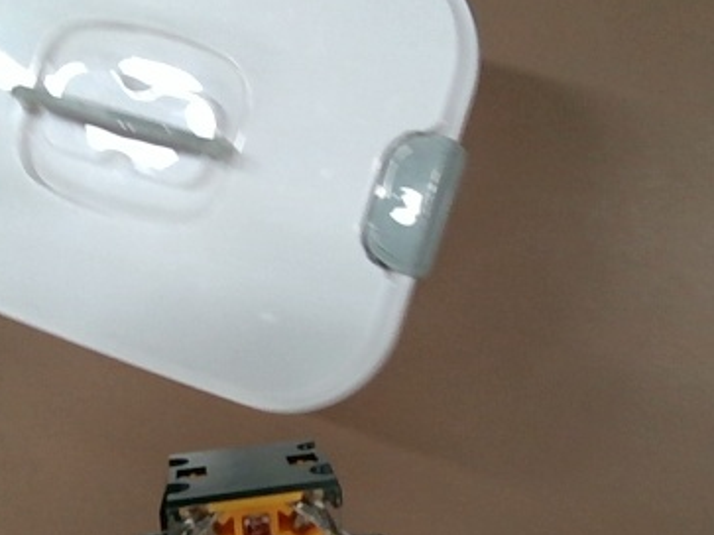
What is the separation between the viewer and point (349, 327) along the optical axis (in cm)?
36.3

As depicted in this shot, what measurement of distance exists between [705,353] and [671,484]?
8.4 centimetres

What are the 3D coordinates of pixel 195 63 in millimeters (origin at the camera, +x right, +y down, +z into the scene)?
(-82, -103, 386)

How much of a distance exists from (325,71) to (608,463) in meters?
0.300

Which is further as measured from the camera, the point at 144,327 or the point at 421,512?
the point at 421,512

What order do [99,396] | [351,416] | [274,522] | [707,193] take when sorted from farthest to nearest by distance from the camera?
[99,396] > [351,416] > [707,193] > [274,522]

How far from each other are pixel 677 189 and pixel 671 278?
55mm

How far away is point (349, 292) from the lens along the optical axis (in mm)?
364

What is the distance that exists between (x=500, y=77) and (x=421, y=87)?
16.5 cm

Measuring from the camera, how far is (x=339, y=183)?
367 millimetres

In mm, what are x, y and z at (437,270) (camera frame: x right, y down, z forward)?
(53, 2, 511)

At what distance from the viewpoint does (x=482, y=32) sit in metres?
0.511

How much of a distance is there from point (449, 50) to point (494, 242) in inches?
6.88

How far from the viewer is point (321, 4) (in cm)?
37.2

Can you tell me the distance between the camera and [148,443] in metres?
0.549

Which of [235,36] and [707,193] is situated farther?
[707,193]

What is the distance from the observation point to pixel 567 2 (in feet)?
1.640

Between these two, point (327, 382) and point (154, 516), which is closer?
point (327, 382)

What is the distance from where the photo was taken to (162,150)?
389mm

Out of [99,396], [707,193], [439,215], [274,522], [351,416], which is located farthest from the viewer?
[99,396]

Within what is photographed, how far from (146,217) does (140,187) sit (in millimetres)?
16

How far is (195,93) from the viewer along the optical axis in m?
0.386

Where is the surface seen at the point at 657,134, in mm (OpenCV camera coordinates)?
(186, -82, 486)
